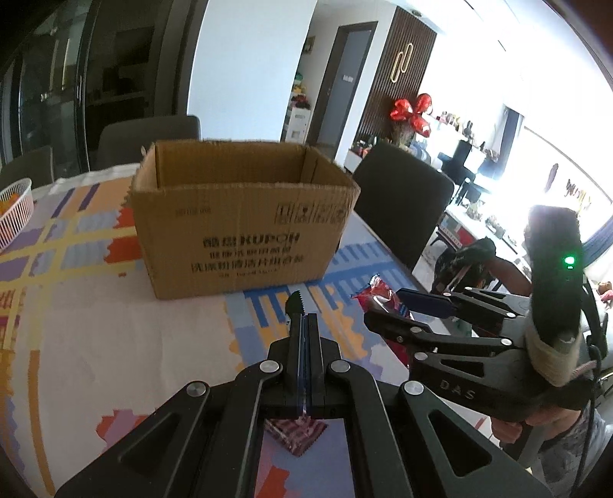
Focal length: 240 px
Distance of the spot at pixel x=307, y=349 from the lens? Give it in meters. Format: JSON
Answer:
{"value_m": 0.097}
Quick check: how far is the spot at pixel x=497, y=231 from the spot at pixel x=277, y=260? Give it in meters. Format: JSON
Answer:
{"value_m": 2.511}
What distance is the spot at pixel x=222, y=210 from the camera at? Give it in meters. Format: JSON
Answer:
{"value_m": 0.195}
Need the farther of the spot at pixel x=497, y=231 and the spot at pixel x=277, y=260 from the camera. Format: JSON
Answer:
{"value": "spot at pixel x=497, y=231"}
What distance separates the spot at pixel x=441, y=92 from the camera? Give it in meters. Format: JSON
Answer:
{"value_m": 2.035}
